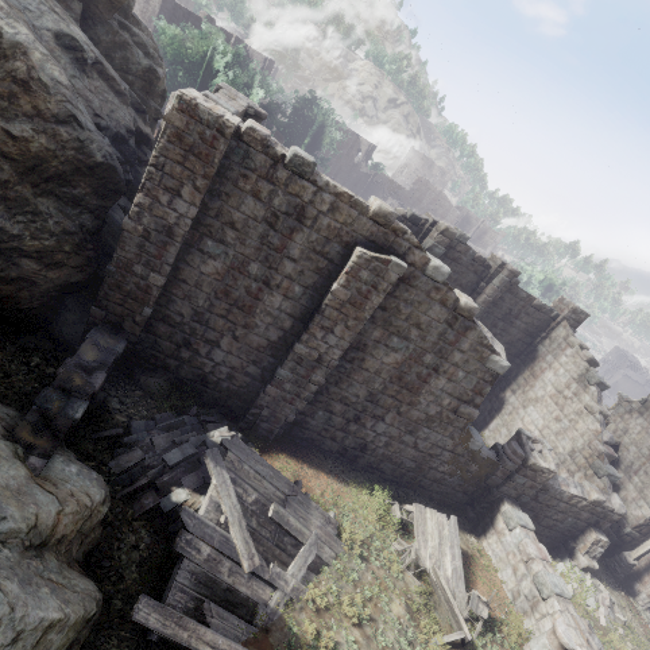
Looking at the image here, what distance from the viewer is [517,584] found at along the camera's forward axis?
13.4 metres

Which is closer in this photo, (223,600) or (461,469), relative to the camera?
(223,600)

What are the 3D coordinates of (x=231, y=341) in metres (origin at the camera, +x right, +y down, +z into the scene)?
(-2.64, 0.49, 12.11)

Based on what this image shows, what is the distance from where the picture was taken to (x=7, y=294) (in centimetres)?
1024

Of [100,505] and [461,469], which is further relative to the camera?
[461,469]

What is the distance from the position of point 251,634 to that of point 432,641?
4819 mm

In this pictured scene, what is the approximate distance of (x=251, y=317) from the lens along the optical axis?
11760mm

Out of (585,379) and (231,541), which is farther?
(585,379)

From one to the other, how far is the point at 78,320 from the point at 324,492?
27.7 ft

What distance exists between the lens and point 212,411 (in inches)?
503

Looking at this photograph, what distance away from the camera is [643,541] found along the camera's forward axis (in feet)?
65.9

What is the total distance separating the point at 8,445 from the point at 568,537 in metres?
19.5

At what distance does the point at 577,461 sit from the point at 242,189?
59.2 ft

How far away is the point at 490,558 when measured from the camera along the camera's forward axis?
14.5 meters

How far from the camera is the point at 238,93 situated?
44.7 ft

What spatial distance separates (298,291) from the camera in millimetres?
11477

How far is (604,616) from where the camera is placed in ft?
50.8

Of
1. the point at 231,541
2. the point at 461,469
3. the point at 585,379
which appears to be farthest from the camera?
the point at 585,379

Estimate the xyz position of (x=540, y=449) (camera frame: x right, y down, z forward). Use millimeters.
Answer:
(7858, 4579, 15685)

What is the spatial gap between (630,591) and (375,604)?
53.8ft

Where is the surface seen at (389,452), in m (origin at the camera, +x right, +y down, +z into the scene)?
(2.17, 4.34, 14.54)

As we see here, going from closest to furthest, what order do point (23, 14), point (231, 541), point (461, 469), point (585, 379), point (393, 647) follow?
point (231, 541) → point (393, 647) → point (23, 14) → point (461, 469) → point (585, 379)

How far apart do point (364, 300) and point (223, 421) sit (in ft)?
17.3
